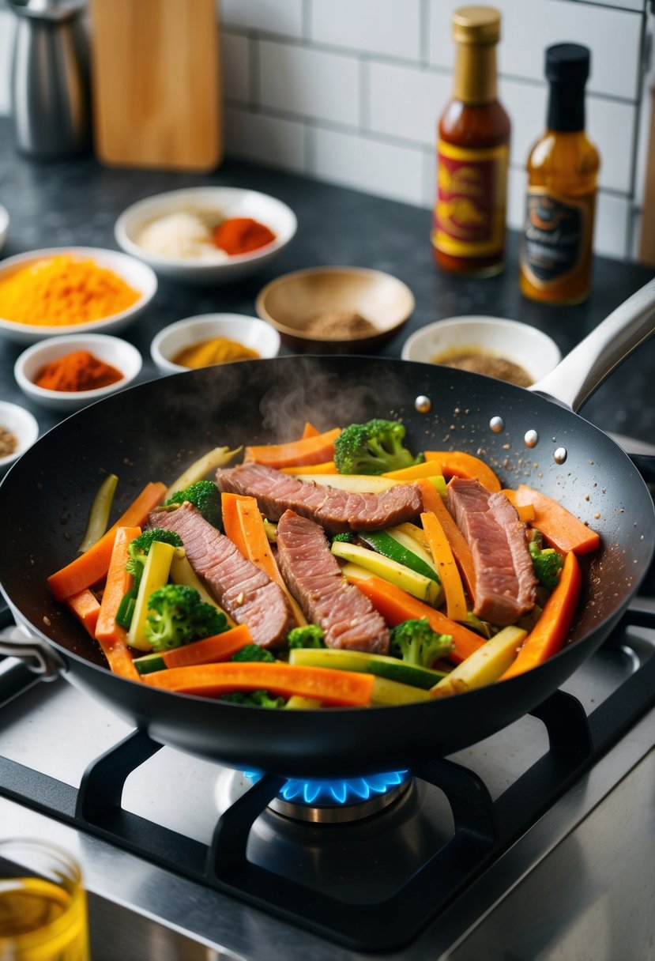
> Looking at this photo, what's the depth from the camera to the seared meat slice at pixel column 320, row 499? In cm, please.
roughly 83.9 cm
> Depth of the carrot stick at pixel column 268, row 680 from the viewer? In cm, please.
roughly 72.6 cm
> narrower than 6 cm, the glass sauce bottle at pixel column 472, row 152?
yes
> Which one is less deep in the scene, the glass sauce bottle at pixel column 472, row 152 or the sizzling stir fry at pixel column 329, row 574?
the sizzling stir fry
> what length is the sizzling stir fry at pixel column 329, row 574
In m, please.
roughly 0.241 m
